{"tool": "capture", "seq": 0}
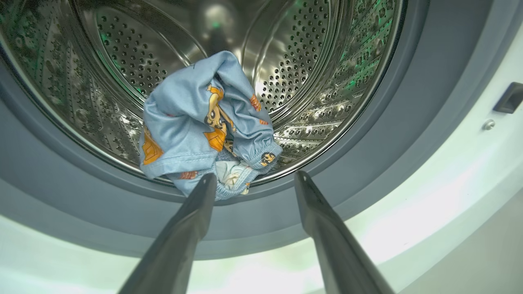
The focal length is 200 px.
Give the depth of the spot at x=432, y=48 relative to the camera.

Somewhere near 12.4 cm.

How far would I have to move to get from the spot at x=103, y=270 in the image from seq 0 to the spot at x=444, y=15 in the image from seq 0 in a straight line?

That's roughly 28.3 cm.

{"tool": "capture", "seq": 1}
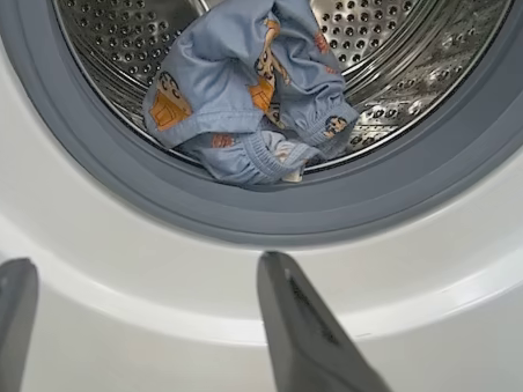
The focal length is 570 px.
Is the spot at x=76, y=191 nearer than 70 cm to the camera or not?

Yes.

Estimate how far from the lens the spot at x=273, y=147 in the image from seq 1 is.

Depth: 38.9 cm.

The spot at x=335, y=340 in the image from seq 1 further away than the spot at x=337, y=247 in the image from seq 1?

No.

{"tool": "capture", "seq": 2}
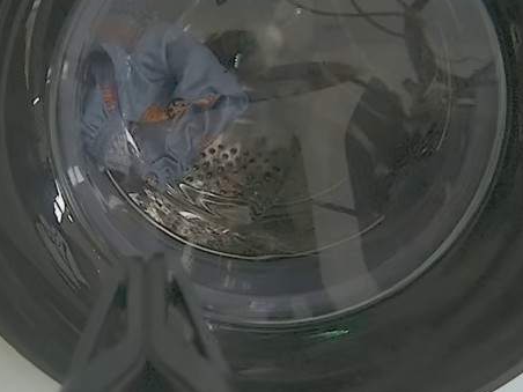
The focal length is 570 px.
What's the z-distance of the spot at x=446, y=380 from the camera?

Close to 39.0 cm.

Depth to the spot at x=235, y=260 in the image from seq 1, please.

Around 36.5 cm.

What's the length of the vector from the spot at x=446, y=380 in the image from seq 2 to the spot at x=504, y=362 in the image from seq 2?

Just about 3.6 cm.

